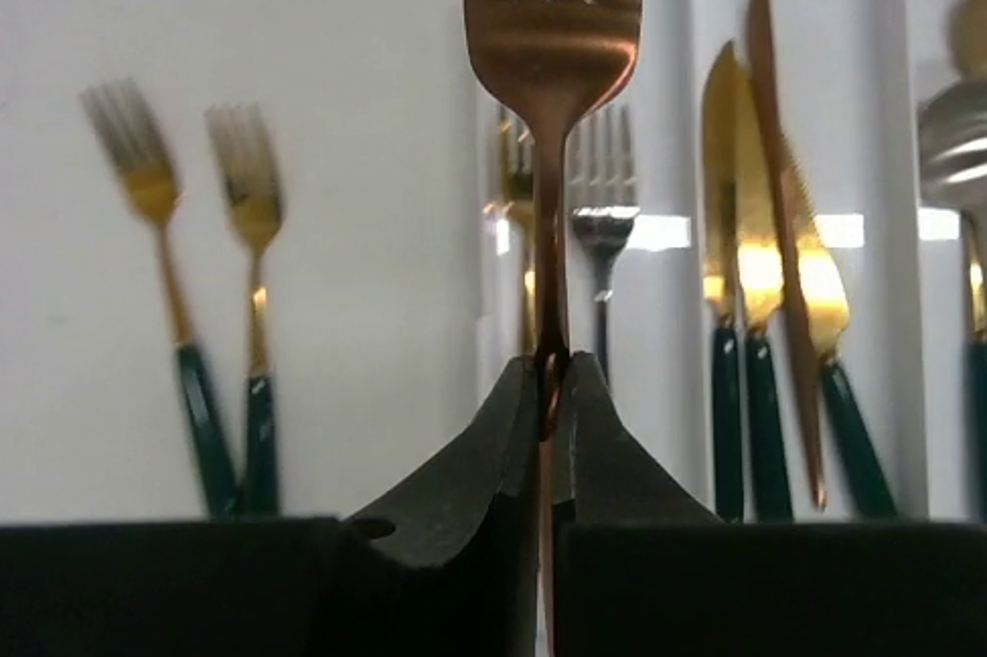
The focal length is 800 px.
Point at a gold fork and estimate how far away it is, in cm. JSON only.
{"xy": [124, 122], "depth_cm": 33.3}
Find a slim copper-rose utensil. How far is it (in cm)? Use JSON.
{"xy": [805, 363], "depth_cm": 31.5}
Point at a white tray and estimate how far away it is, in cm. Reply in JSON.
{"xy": [862, 1], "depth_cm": 32.4}
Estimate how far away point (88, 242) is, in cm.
33.4
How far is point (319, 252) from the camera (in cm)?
33.1
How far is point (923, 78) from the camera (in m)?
0.32
